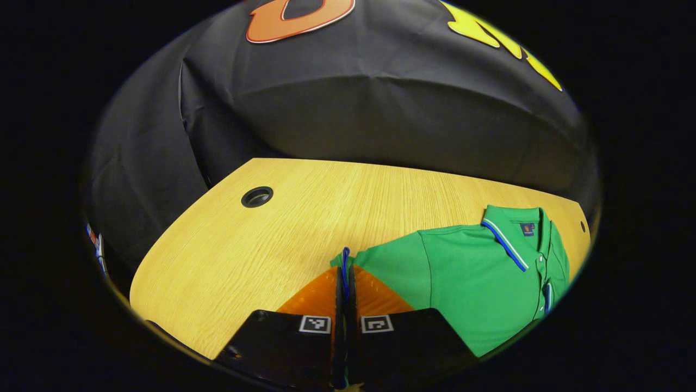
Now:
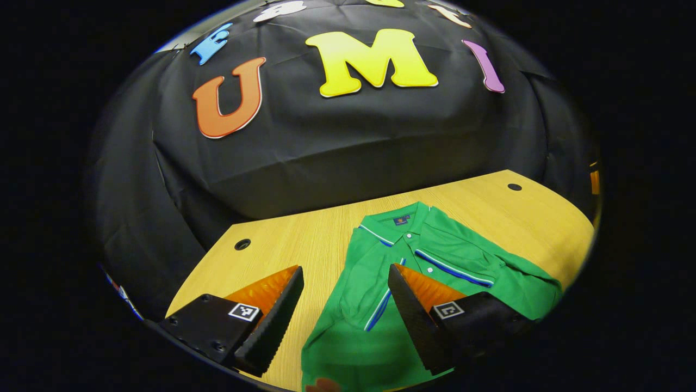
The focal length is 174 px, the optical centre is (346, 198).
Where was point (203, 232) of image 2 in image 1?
[212, 164]
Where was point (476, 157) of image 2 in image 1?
[570, 177]
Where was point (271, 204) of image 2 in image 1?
[323, 140]
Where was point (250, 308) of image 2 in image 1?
on the gripper
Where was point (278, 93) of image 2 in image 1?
[382, 6]
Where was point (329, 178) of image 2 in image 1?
[439, 126]
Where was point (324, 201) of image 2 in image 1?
[415, 158]
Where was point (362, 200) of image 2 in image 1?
[467, 175]
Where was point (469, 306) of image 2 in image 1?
on the gripper
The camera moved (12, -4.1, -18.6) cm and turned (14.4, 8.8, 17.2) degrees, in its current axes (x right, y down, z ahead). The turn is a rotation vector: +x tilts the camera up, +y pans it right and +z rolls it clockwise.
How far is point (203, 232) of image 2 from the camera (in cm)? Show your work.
Same point in image 1: (212, 164)
Lens distortion: too large to triangulate
Depth by eye: about 52.5 cm
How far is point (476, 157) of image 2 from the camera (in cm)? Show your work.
Same point in image 1: (570, 177)
Lens distortion: too large to triangulate
Depth by eye: about 42.2 cm
